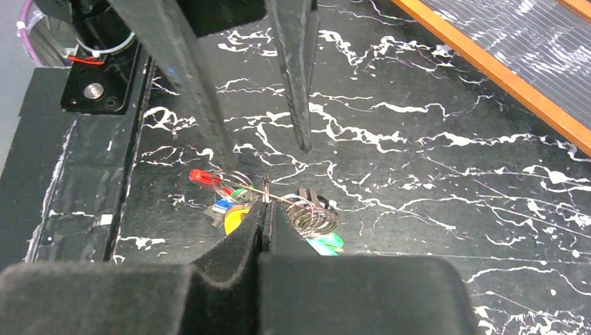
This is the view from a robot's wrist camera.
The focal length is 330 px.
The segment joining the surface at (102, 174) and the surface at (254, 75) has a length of 0.19 m.
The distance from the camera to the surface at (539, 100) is 0.37 m.
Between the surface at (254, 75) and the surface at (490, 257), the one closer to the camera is the surface at (490, 257).
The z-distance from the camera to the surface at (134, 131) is 0.35 m.
